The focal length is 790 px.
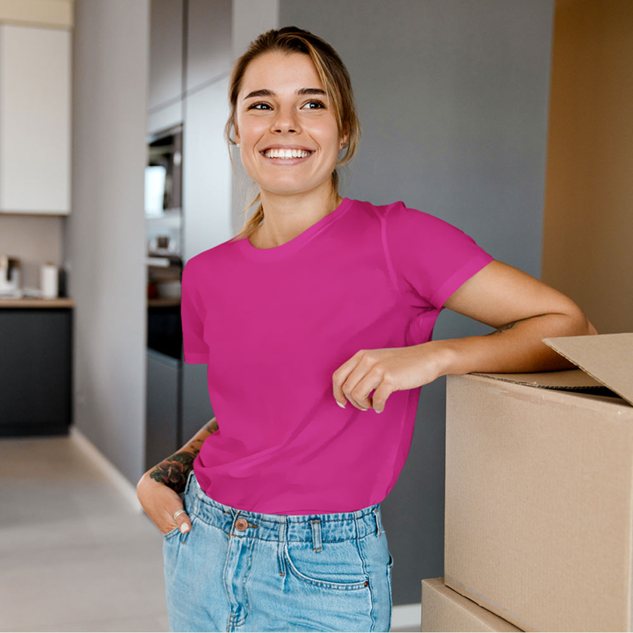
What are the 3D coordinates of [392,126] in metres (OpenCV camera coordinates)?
(0.22, -0.56, 2.30)

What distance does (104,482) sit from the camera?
4062 mm

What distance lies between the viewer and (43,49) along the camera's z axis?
4.98m

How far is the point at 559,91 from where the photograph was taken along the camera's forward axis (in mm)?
3078

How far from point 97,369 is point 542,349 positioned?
12.5ft

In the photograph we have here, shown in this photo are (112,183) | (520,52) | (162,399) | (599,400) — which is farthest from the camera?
(112,183)

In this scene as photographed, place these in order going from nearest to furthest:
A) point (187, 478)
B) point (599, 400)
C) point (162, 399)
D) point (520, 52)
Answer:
1. point (599, 400)
2. point (187, 478)
3. point (520, 52)
4. point (162, 399)

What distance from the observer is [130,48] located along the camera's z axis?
3752 mm

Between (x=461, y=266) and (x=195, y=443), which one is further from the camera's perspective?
(x=195, y=443)

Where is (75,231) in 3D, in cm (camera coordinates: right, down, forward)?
(-154, -54, 502)

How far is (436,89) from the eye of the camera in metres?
2.32

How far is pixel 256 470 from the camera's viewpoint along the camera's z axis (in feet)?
3.30

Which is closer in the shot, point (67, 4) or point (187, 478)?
point (187, 478)

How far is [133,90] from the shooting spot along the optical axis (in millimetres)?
3701

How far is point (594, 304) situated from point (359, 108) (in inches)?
47.6

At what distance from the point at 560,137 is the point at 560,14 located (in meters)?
0.48

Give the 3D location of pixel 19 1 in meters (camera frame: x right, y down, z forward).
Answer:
(-1.82, -1.94, 4.83)

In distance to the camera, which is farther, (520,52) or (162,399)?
(162,399)

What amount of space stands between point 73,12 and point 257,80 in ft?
14.6

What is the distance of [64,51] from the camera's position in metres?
5.01

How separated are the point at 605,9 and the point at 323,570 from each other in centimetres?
265

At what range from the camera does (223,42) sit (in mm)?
2621

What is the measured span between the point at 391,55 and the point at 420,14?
0.15 meters
